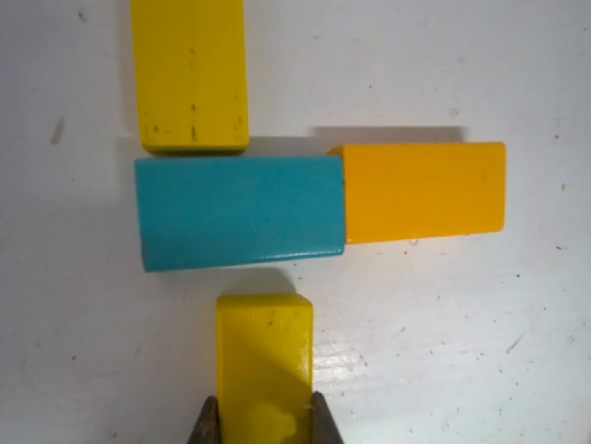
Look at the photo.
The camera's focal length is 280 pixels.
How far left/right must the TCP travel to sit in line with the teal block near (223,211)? Left: 0.9 centimetres
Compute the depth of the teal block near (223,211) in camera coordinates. 8.0 centimetres
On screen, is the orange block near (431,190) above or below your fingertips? Above
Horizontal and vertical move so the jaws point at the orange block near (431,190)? Right: 5.6 centimetres, then up: 6.2 centimetres
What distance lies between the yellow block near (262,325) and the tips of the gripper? 3.2 centimetres
